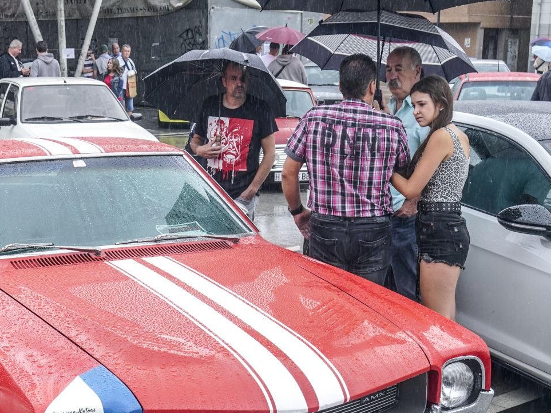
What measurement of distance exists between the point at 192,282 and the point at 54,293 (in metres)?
0.59

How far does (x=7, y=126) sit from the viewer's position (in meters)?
11.8

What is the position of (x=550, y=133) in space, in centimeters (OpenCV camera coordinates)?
(155, -41, 555)

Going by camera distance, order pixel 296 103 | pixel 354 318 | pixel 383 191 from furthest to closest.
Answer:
pixel 296 103 > pixel 383 191 > pixel 354 318

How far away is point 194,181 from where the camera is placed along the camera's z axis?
4.90m

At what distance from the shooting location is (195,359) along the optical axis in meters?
3.26

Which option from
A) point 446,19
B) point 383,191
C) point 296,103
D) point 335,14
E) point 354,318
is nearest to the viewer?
point 354,318

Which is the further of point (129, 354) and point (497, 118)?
point (497, 118)

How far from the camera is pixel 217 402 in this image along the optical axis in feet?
10.1

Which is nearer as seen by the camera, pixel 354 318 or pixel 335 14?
pixel 354 318

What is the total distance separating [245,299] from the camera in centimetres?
386

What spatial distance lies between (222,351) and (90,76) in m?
20.9

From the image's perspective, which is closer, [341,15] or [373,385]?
[373,385]

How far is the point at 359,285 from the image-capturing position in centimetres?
436

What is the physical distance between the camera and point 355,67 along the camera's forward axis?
5.22 metres

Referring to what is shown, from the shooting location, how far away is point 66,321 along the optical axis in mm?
3497

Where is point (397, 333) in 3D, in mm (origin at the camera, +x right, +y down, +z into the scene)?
(475, 498, 3728)

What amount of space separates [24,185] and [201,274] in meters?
1.01

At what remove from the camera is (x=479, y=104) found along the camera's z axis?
6.40 meters

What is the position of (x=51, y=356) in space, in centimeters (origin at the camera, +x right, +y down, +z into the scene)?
(-77, 52, 318)

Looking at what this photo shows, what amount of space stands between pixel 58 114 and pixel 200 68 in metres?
5.64

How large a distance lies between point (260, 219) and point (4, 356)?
26.0 feet

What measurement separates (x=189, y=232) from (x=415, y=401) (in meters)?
1.48
